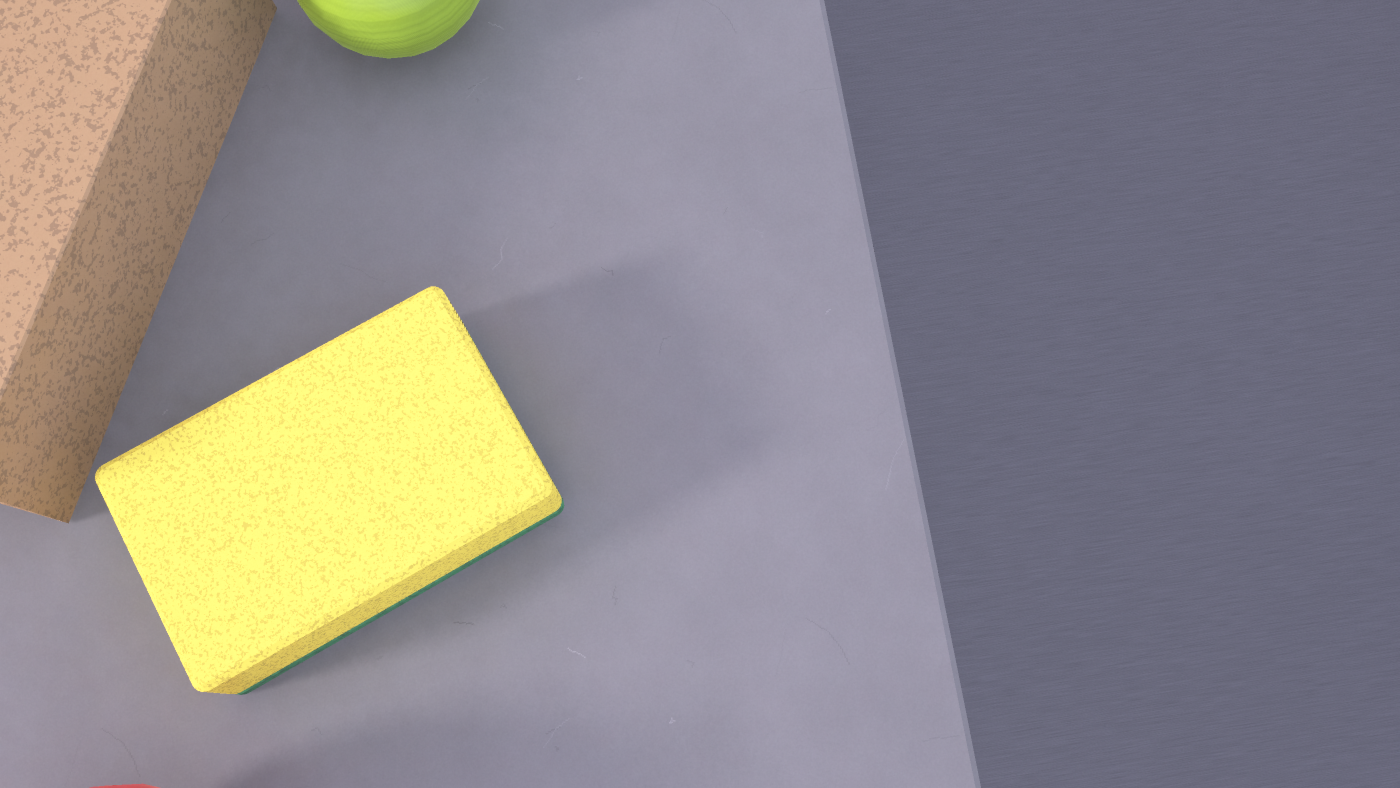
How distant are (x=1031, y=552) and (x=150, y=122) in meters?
0.827

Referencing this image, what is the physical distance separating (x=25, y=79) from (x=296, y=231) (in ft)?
0.293

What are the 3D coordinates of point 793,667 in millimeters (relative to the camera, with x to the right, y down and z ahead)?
(28, 82, 393)

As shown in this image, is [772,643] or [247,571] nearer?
[247,571]

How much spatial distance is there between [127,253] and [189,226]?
36 mm

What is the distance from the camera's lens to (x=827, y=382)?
16.33 inches

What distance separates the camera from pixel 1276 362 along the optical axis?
1.100m

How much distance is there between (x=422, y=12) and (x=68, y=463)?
17.4cm

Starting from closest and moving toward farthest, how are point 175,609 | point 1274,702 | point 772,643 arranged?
point 175,609 → point 772,643 → point 1274,702

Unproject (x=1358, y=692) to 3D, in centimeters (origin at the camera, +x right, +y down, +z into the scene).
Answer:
(51.8, 23.5, 103.3)

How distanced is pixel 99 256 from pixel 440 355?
104mm

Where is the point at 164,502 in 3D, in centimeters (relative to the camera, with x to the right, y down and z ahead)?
(-15.3, 3.1, 37.4)

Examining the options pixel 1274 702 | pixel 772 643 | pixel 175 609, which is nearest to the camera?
pixel 175 609

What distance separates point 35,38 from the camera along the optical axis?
38.1cm

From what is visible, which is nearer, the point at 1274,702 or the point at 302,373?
the point at 302,373

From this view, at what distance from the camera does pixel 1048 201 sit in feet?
3.738

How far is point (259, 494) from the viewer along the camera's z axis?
1.228ft

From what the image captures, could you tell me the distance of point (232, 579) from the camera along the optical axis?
368 mm

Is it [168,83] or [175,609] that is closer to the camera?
[175,609]

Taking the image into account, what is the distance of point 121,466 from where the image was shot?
377mm

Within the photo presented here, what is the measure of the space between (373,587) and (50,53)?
0.595 ft

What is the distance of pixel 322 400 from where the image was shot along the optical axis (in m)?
0.381

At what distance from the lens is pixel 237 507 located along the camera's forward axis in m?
0.374
